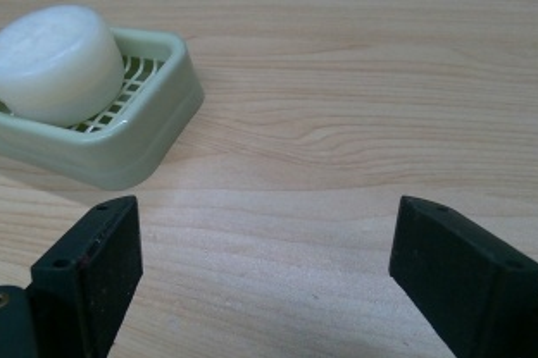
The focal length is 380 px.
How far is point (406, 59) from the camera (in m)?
0.204
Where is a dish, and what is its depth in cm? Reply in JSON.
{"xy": [97, 143], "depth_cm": 16.5}
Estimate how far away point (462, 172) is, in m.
0.158
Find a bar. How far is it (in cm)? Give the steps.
Location: (52, 66)
Opposite edges: (8, 105), (107, 25)
Span in the image = sqrt((107 - 8)**2 + (105 - 25)**2) = 127 px
True span ~ 6.3 cm
Distance = focal length * true span / span in the image = 380 * 6.3 / 127 = 18.9 cm
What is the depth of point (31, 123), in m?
0.178
